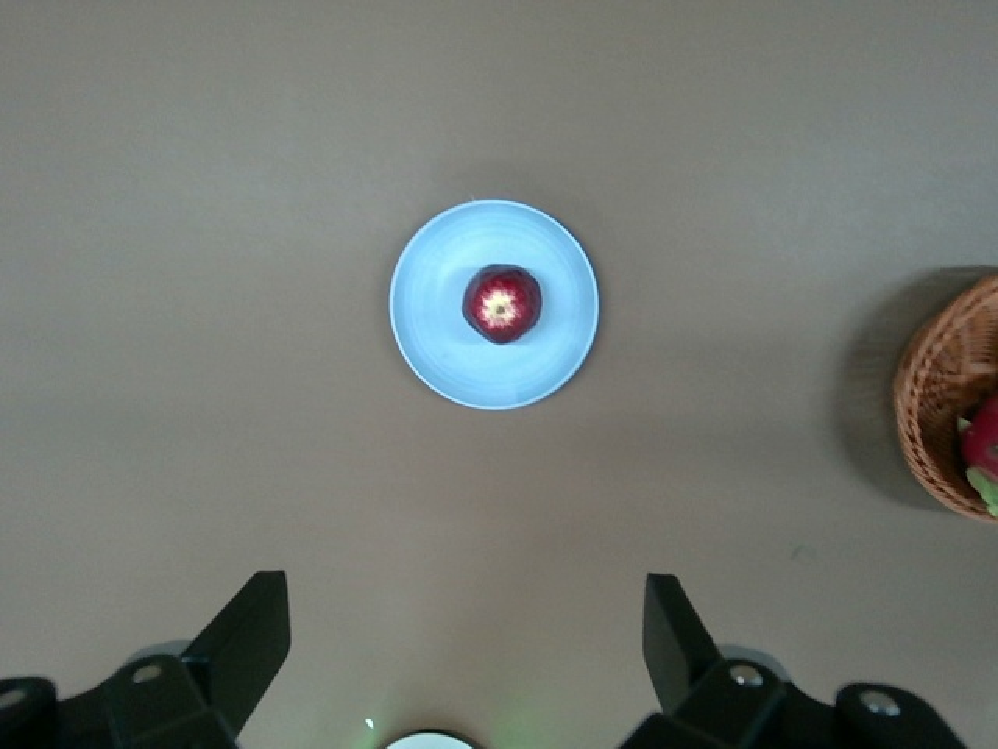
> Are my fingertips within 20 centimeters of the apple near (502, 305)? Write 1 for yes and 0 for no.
0
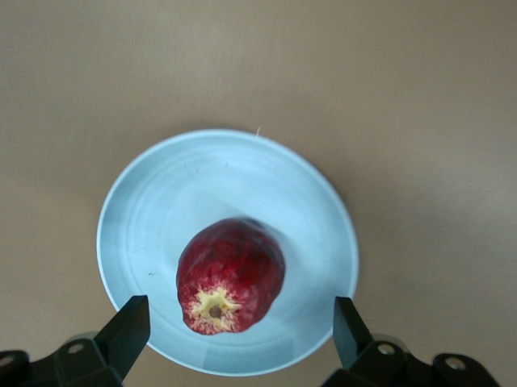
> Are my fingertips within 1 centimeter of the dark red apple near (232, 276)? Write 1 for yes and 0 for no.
0
